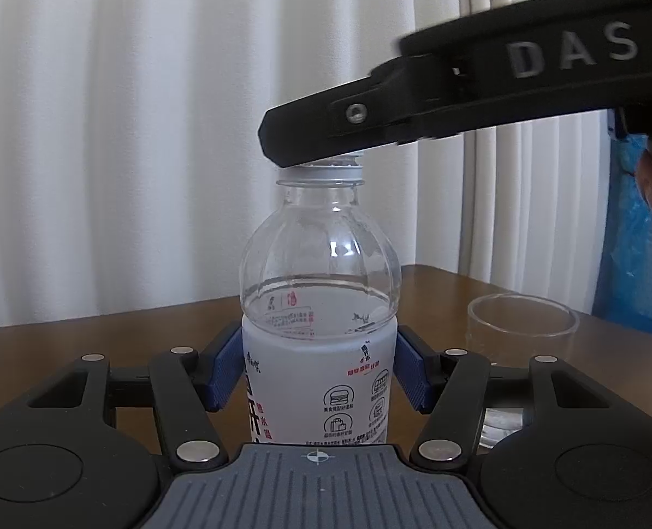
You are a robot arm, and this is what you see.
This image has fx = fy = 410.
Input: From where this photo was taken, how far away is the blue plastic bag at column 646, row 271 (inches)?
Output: 35.5 inches.
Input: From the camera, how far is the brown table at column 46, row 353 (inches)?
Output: 13.2 inches.
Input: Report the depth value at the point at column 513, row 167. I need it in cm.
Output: 71.5 centimetres.
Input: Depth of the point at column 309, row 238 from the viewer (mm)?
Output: 113 millimetres.
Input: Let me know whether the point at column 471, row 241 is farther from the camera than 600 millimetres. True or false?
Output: True.
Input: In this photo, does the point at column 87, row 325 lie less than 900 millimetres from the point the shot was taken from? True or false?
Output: True.
